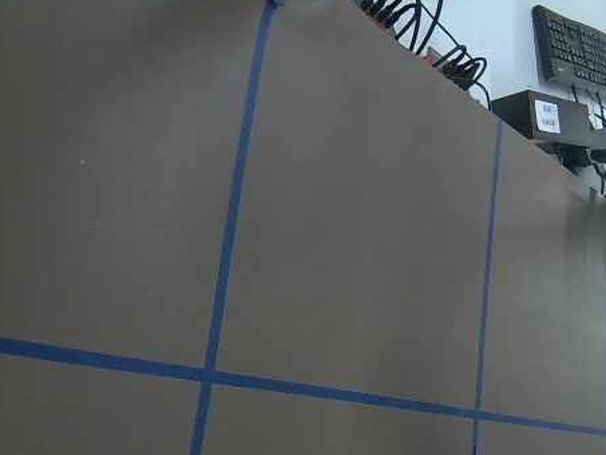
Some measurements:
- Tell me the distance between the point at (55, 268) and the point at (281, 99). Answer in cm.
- roughly 25.8 centimeters
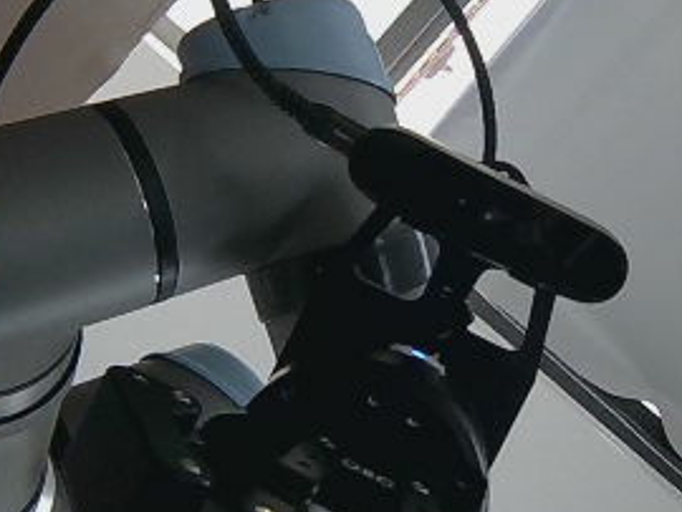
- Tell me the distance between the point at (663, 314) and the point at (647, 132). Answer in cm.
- roughly 42.1 centimeters
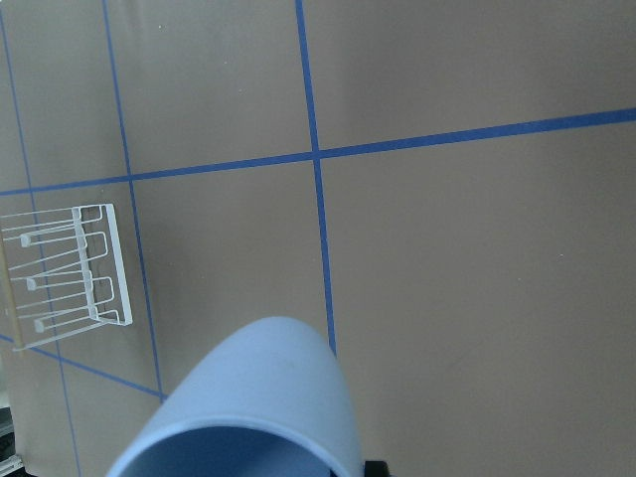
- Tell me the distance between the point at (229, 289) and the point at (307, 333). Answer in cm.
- roughly 50.7 centimeters
